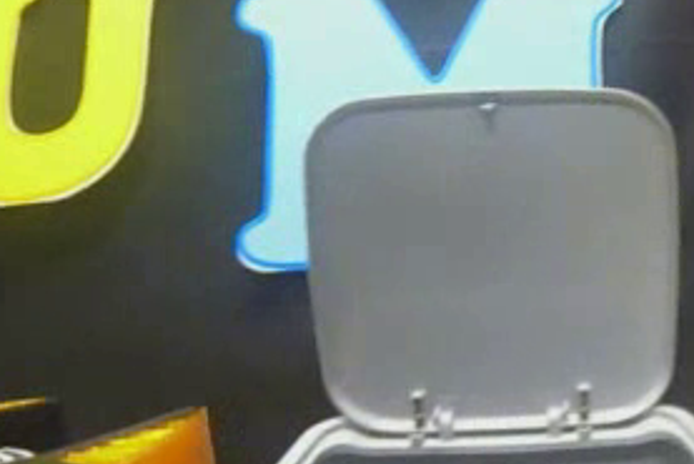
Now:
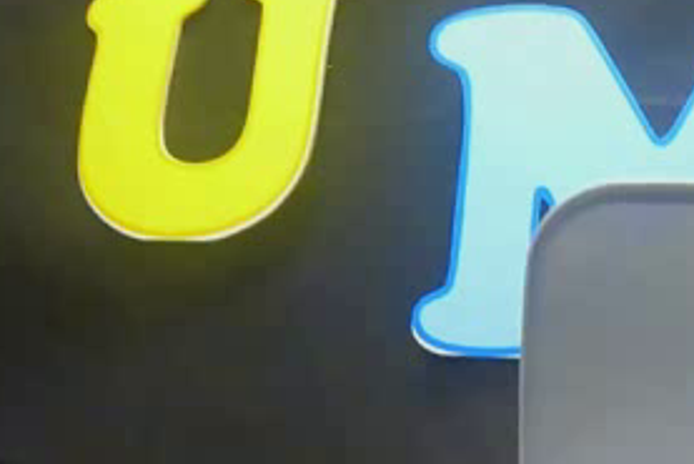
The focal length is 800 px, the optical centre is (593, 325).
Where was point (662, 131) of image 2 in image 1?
[435, 72]
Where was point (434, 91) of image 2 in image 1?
[242, 56]
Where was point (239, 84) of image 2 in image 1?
[73, 63]
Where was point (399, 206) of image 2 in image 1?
[218, 156]
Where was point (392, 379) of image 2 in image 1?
[222, 300]
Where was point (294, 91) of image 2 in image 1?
[122, 66]
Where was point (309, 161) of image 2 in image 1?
[138, 125]
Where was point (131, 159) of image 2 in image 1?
out of view
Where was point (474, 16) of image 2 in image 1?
out of view
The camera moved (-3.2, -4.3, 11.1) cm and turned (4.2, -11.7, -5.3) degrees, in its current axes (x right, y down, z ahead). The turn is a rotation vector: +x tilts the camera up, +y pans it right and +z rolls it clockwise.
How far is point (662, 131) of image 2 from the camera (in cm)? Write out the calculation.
In image 1: (435, 72)
Lens distortion: too large to triangulate
Depth ≈ 58.9 cm
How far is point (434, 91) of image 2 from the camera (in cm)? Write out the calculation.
In image 1: (242, 56)
Lens distortion: too large to triangulate
Depth ≈ 60.8 cm
